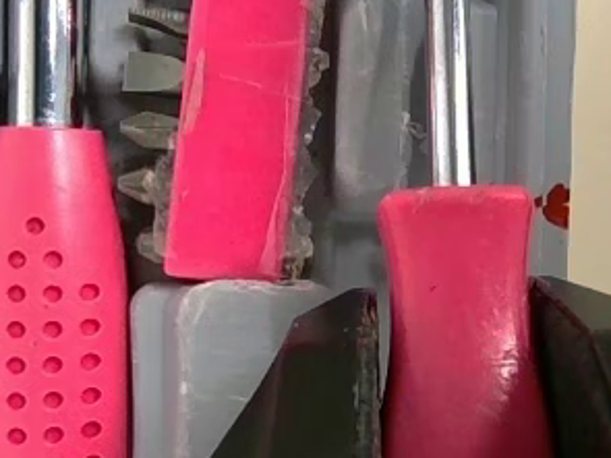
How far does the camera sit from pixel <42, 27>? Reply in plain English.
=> Seen from the camera, pixel <42, 27> lies at a depth of 0.107 metres.
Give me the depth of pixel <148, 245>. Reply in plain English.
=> Relative to the camera, pixel <148, 245> sits at a depth of 0.109 metres.
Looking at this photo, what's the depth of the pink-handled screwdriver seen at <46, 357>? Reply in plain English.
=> The pink-handled screwdriver seen at <46, 357> has a depth from the camera of 0.105 metres.
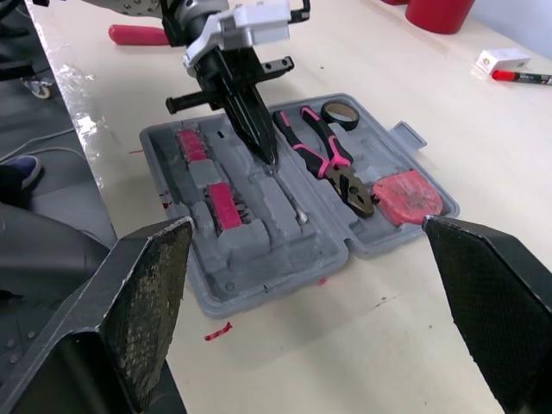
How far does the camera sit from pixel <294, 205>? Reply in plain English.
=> Seen from the camera, pixel <294, 205> lies at a depth of 0.289 metres.
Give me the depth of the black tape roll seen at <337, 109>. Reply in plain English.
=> Relative to the camera, the black tape roll seen at <337, 109> sits at a depth of 0.375 metres.
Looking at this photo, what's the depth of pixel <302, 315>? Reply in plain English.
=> Pixel <302, 315> has a depth from the camera of 0.239 metres.
